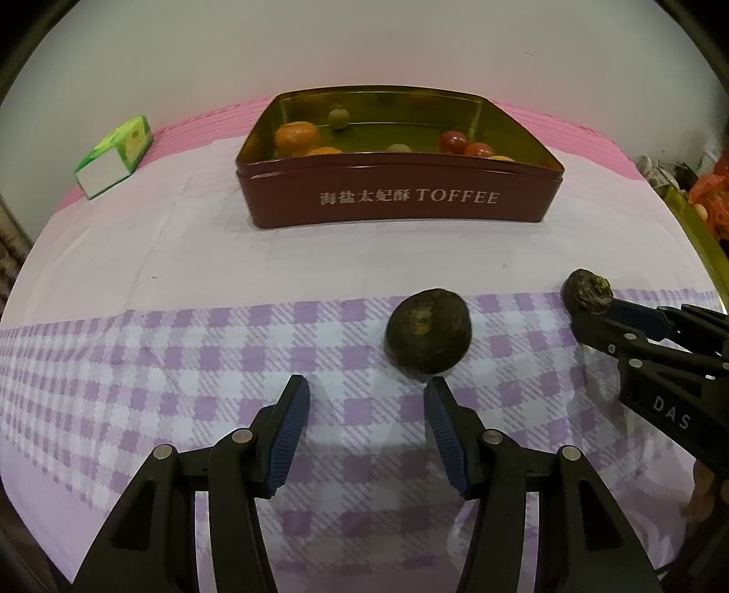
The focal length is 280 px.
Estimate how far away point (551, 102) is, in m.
0.338
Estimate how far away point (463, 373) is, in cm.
13.0
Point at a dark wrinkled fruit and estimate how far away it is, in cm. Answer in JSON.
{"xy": [428, 328], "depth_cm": 11.5}
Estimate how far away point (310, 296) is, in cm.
15.2
